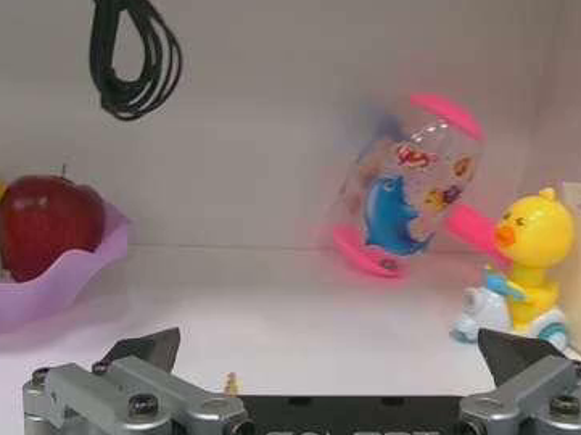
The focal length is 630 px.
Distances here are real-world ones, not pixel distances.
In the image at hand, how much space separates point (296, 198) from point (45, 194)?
0.849 feet

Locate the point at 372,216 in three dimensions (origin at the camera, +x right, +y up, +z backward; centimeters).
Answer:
(7.2, 0.1, -55.4)

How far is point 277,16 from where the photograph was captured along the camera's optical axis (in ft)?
1.851

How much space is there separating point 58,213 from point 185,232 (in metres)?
0.180

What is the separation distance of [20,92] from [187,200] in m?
0.172

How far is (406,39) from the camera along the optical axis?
0.605 m

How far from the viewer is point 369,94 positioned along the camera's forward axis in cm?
61.3

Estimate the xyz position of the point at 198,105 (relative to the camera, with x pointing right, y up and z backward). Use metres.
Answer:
(-0.083, 0.102, -0.570)

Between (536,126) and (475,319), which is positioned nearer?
(475,319)

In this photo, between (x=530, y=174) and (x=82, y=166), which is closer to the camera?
(x=82, y=166)

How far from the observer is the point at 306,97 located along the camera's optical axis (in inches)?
23.48

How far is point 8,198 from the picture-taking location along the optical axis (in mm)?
436

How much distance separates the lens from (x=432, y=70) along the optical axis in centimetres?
62.3

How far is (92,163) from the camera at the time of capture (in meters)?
0.561

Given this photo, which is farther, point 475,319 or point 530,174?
point 530,174

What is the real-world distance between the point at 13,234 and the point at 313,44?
31.0 centimetres

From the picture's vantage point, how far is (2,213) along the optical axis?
43.9 cm
